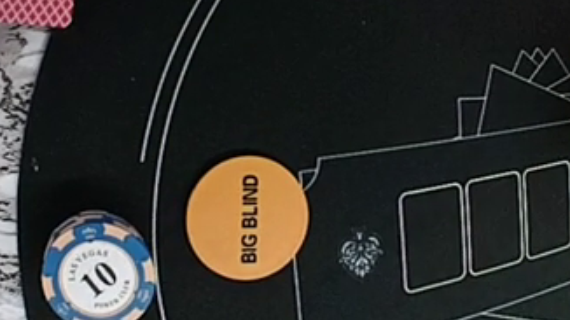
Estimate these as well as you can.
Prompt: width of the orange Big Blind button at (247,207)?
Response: I'd estimate 0.049 m.

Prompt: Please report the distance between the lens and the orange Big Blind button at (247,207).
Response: Close to 0.225 m.

